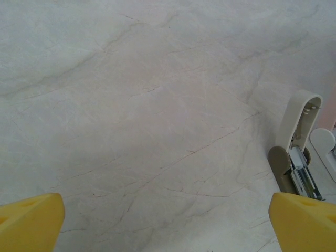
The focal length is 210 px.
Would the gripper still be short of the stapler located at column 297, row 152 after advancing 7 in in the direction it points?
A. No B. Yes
A.

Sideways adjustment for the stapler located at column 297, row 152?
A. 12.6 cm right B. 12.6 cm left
A.

